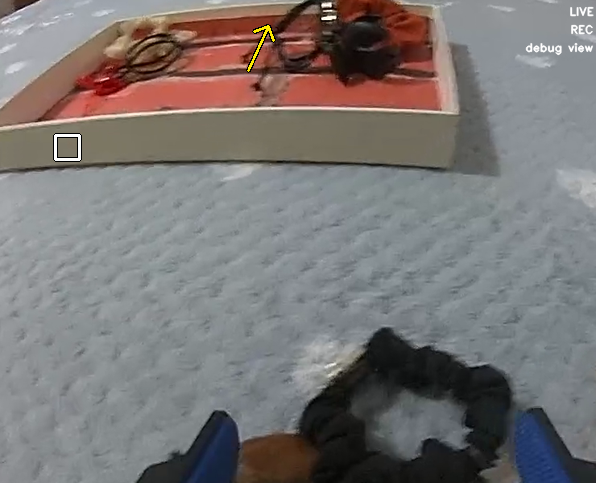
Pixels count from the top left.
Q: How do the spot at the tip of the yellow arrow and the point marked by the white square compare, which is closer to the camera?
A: The point marked by the white square
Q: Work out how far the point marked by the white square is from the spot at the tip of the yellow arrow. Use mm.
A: 248 mm
